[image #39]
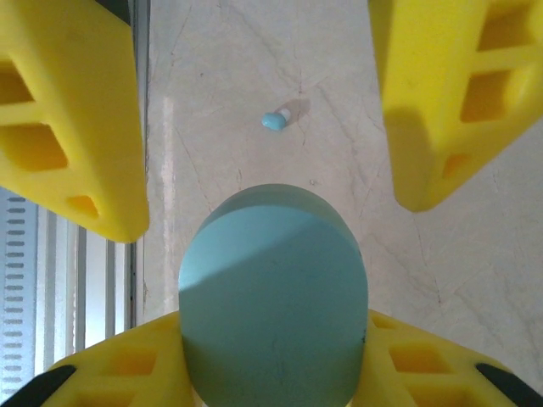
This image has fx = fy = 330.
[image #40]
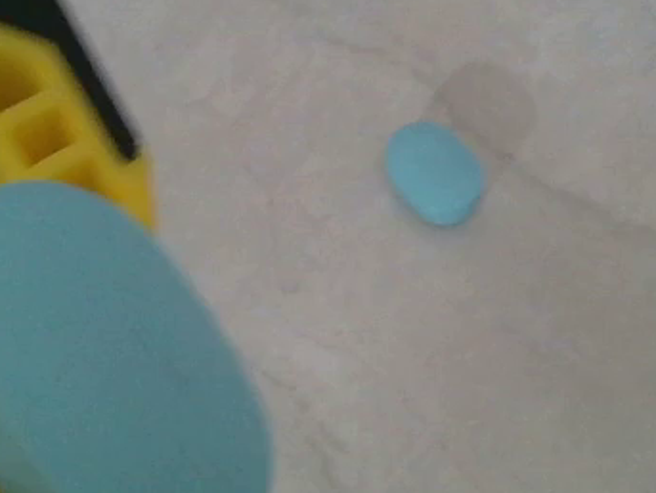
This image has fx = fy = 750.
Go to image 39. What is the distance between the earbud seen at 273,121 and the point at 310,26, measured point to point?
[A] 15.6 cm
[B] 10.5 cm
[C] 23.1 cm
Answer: B
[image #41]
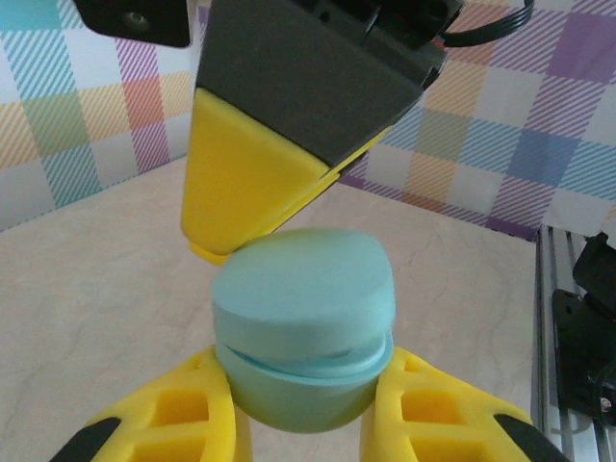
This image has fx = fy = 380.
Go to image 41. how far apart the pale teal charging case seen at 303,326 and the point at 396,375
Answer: 2.2 cm.
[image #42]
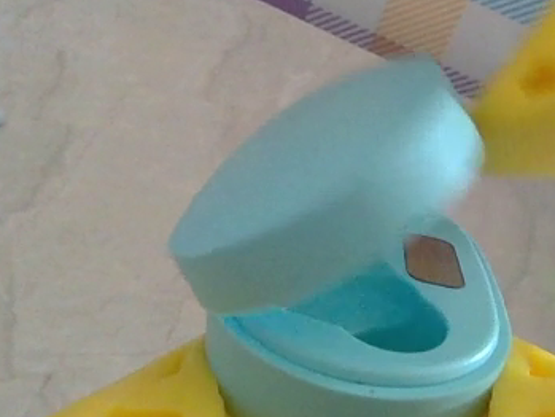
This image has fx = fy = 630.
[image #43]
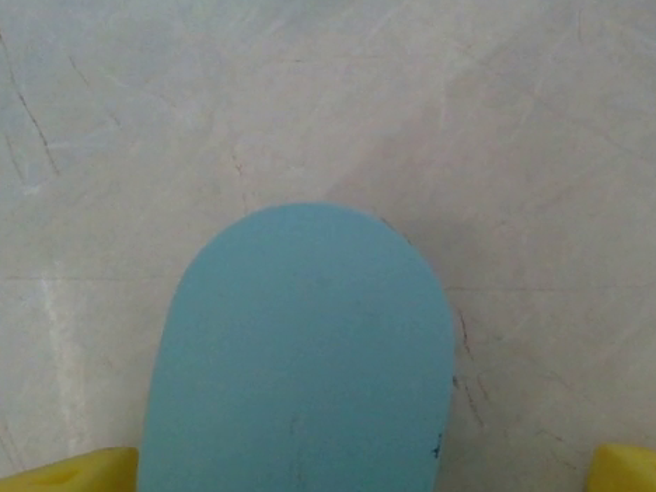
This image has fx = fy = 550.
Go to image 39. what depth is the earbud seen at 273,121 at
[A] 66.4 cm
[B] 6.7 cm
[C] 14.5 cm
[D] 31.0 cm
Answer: D
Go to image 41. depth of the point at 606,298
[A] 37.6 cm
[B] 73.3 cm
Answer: A
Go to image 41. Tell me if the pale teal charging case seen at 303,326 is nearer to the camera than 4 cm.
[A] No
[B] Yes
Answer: A
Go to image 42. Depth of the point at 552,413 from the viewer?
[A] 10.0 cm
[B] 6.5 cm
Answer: B
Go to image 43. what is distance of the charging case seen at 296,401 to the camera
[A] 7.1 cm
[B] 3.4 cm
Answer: A
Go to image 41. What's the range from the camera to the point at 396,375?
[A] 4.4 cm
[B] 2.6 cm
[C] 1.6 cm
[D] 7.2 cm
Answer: D
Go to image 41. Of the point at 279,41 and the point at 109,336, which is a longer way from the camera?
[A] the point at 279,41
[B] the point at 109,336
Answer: B
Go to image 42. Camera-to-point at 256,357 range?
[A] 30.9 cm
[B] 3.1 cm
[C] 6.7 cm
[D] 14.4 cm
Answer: C
